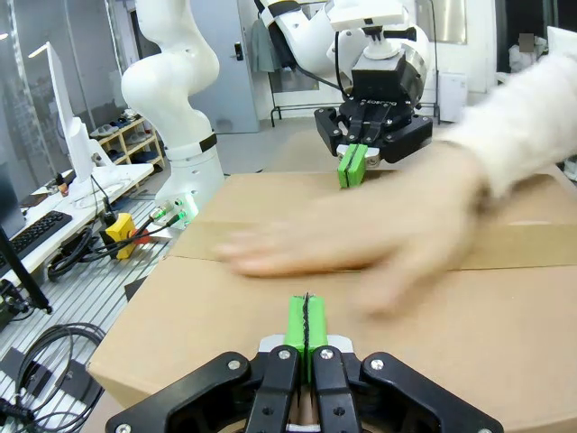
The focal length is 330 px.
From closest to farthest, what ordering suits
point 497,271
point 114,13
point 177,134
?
point 497,271
point 177,134
point 114,13

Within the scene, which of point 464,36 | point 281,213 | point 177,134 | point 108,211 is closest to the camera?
point 281,213

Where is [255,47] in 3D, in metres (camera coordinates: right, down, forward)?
(-0.400, -2.078, 3.431)

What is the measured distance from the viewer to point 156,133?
10.505 ft

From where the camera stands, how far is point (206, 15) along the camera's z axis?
3094 millimetres

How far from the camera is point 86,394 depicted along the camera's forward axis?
14.74 inches

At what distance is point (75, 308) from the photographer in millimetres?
557

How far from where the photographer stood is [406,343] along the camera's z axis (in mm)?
135

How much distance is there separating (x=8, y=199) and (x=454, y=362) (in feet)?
3.678

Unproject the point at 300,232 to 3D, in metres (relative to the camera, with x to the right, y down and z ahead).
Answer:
(0.007, 0.005, 0.218)

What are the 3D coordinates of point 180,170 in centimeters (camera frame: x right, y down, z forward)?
(-23.5, -11.7, 67.3)

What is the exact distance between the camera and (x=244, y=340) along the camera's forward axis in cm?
16.3

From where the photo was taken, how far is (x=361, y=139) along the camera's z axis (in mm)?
293

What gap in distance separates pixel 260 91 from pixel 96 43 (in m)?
2.100

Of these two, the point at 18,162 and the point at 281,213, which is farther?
the point at 18,162

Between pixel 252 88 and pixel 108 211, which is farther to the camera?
pixel 252 88

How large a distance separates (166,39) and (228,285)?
0.548 m

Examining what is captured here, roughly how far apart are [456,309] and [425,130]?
19.4 centimetres

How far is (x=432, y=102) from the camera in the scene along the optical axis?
3.623 metres

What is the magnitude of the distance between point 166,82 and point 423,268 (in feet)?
1.745

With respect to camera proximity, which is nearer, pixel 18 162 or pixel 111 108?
pixel 18 162

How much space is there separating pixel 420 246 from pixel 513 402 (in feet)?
0.339

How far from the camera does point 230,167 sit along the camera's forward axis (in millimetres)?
3020
